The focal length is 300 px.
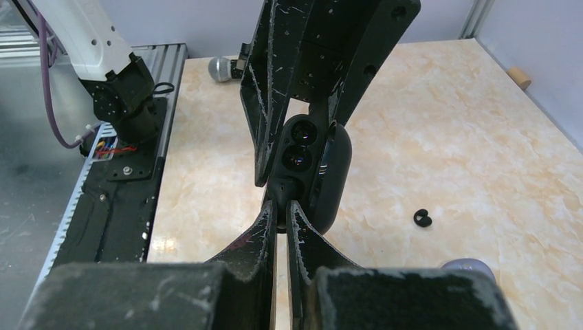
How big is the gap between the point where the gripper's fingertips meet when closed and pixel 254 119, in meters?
0.07

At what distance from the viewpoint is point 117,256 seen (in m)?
0.40

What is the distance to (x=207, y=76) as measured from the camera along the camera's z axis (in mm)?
644

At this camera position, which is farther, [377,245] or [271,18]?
[377,245]

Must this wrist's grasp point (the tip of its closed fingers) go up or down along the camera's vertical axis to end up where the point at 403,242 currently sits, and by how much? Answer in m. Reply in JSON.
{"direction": "down", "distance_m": 0.083}

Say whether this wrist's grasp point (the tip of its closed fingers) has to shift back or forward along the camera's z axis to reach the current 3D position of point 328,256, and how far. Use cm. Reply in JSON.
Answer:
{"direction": "back", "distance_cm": 6.8}

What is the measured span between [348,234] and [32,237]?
0.44 meters

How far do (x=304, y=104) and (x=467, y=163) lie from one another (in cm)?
30.3

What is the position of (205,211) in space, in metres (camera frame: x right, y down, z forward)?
(-0.127, 0.066, 0.440)

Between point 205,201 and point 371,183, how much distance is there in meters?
0.26

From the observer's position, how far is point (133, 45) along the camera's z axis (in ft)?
2.34

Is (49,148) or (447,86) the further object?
(447,86)

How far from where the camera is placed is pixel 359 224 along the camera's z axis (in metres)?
0.42

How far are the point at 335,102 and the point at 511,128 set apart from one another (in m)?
0.53

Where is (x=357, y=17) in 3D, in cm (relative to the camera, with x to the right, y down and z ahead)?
(3.6, -8.2, 16.3)

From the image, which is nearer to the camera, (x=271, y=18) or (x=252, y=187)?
(x=271, y=18)

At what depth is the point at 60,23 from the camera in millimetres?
345

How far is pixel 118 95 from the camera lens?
41.1cm

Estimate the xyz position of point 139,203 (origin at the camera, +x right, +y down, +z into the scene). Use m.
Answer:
(-0.229, 0.055, 0.447)

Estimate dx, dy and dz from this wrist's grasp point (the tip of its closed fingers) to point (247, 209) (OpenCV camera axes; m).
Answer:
(-0.062, 0.042, 0.292)

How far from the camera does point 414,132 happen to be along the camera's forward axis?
534 mm

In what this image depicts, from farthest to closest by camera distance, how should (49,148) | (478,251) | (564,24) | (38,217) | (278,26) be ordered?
1. (564,24)
2. (49,148)
3. (38,217)
4. (478,251)
5. (278,26)

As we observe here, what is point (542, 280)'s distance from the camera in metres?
0.37

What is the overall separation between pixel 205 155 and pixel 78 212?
20.2cm

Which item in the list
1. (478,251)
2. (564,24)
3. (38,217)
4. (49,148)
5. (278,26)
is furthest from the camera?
(564,24)

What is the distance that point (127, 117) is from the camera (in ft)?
1.50
